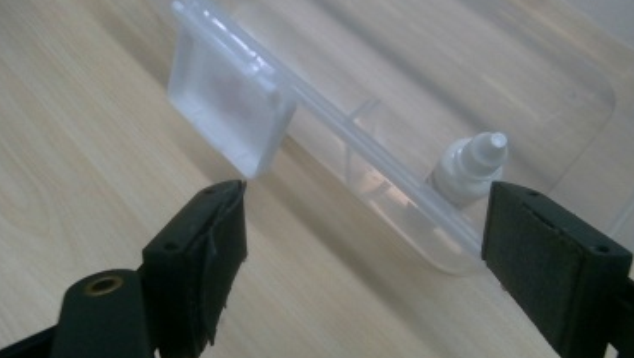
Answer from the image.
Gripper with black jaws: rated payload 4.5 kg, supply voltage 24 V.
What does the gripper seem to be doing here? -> It seems to be reaching with open jaws toward a clear plastic container, perhaps to pick up the small white bottle there.
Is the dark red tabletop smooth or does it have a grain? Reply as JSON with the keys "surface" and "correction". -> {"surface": "has a visible wood grain", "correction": "The tabletop is not dark red; it is a light tan wood colour."}
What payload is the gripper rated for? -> 4.5 kg
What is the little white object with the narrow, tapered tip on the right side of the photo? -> It is a small white plastic bottle with a tapered cap.
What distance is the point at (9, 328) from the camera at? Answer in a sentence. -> The depth of the point at (9, 328) is 0.224 metres.
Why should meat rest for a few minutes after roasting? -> Resting helps the meat keep its juices, so less runs out when it is sliced.
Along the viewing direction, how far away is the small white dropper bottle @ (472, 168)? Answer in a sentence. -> The z-distance from the camera to the small white dropper bottle @ (472, 168) is 0.162 metres.
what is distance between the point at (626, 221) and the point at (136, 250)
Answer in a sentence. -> Between the point at (626, 221) and the point at (136, 250), the distance is 0.297 metres.
